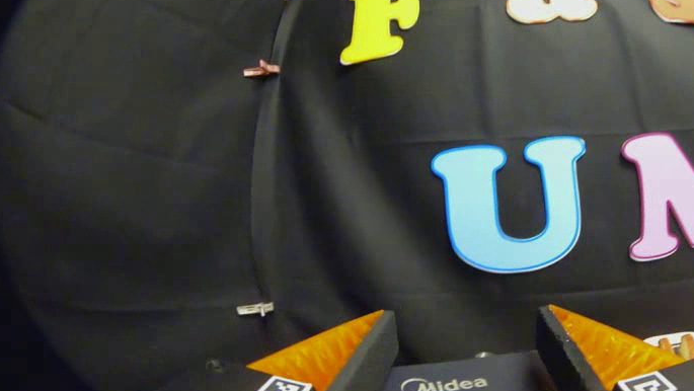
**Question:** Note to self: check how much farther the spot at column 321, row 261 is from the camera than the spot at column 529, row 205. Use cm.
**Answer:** 21.8 cm

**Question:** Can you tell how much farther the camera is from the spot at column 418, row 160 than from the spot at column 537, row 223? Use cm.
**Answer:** 15.5 cm

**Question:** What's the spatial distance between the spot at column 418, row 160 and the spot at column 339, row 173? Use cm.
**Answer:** 19.3 cm

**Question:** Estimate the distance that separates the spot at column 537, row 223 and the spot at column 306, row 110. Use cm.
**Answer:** 64.3 cm

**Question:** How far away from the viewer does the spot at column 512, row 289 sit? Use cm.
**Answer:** 55.7 cm

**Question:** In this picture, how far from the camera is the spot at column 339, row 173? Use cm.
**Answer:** 77.2 cm

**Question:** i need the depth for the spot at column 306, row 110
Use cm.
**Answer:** 83.6 cm

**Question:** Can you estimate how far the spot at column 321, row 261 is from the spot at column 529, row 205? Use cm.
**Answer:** 49.7 cm

